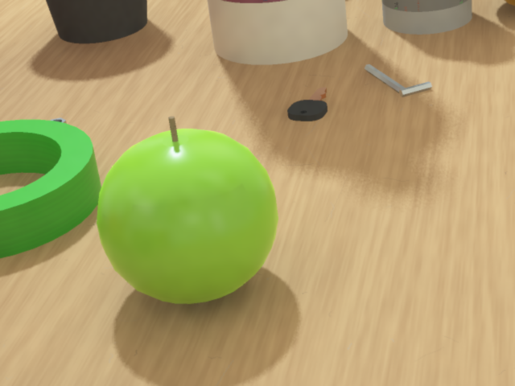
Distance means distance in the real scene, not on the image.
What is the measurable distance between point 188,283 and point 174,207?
0.105 feet

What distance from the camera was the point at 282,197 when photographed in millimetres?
532

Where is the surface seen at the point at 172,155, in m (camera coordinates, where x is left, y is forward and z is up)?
(0.033, 0.430, 0.015)

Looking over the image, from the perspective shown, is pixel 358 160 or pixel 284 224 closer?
pixel 284 224

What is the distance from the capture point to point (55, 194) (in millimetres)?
515

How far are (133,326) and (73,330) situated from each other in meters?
0.025

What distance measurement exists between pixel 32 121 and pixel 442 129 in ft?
0.712

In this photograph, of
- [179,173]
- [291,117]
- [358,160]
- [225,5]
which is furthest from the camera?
[225,5]

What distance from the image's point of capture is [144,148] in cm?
44.0

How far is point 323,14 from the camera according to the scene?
2.240 feet

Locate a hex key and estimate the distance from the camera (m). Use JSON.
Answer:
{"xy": [397, 85], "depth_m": 0.625}

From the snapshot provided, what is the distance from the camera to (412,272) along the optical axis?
461mm

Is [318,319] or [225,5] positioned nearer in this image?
[318,319]

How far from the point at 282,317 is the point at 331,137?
0.543 feet

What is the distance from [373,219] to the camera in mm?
503

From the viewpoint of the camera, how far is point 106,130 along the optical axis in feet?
2.057

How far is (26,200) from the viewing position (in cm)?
50.7

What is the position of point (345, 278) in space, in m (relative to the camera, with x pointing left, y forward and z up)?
(-0.037, 0.462, -0.036)
